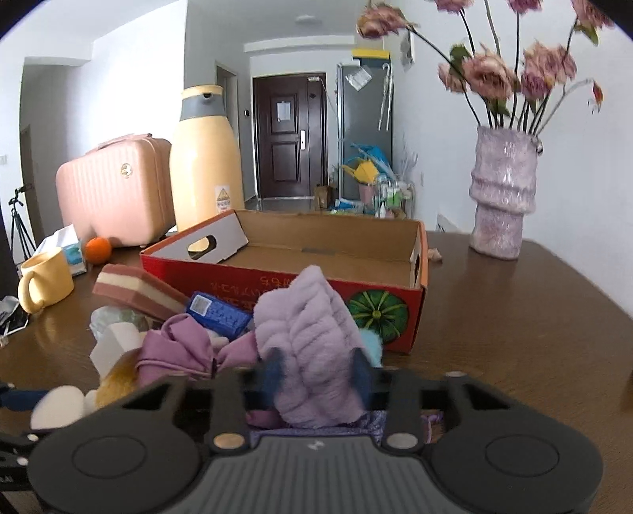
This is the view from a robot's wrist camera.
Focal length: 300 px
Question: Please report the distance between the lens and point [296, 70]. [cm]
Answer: 378.3 cm

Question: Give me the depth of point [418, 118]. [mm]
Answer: 1726 mm

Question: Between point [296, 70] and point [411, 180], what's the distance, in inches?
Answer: 130.1 in

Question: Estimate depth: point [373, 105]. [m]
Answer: 2.563 m

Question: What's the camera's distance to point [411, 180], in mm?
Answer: 2041 mm

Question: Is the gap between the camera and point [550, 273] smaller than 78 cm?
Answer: Yes

